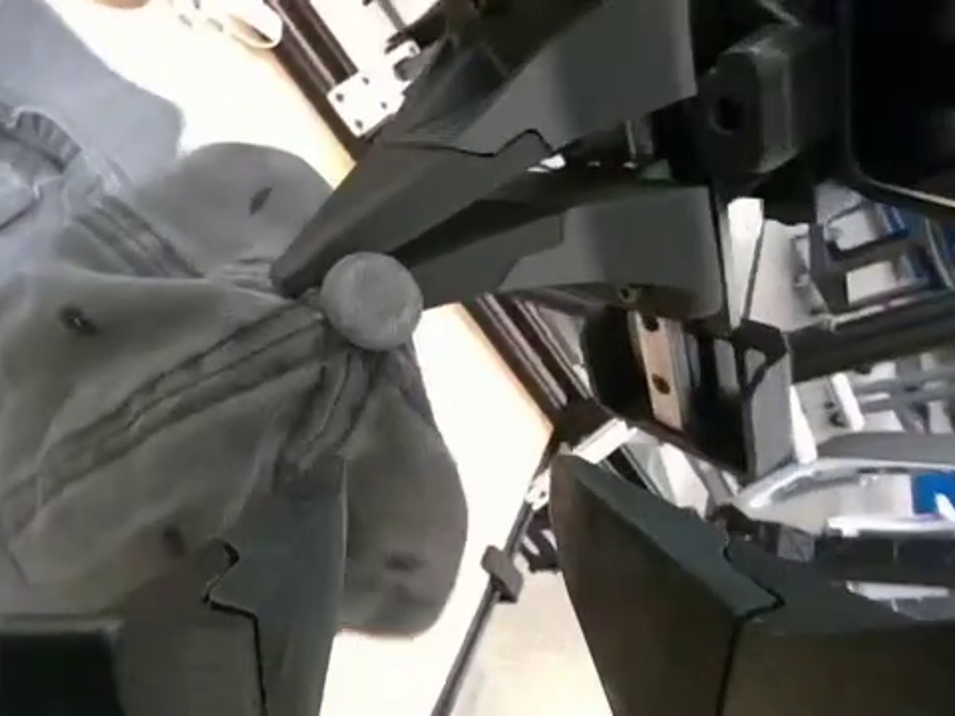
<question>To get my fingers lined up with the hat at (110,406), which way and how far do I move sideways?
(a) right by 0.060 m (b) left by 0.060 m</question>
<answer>b</answer>
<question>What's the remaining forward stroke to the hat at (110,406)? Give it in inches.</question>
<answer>0.4 in</answer>
